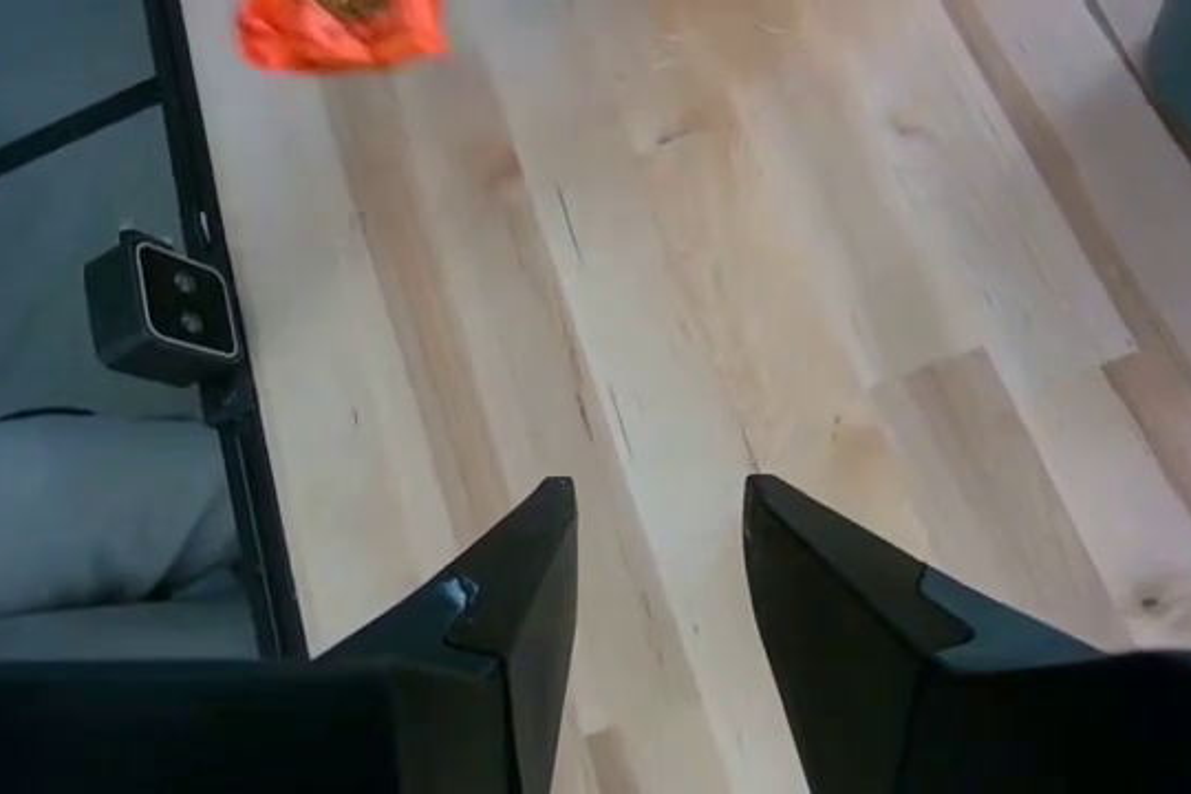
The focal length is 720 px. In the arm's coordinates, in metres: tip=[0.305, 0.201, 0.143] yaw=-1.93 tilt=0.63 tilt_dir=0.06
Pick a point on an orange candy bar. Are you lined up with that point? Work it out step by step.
Orange candy bar: pixel (316, 36)
Where the gripper would land if lowered straight down: (763, 533)
Offset right in the picture ≈ -0.134 m
Offset up in the picture ≈ 0.162 m
Picture right, in the arm's axes = (cos(yaw), sin(yaw)) = (cos(-1.93), sin(-1.93)) = (-0.352, -0.936)
Picture up, in the arm's axes = (-sin(yaw), cos(yaw)) = (0.936, -0.352)
Move = offset right × picture right + offset up × picture up = -0.134 × (-0.352, -0.936) + 0.162 × (0.936, -0.352) = (0.199, 0.068) m
Goal = tip + move = (0.305, 0.201) + (0.199, 0.068) = (0.504, 0.269) m
Length of the move = √(0.199² + 0.068²) = 0.210 m
Lined up (within 0.02 m)? 0.210 ≥ 0.02, so no
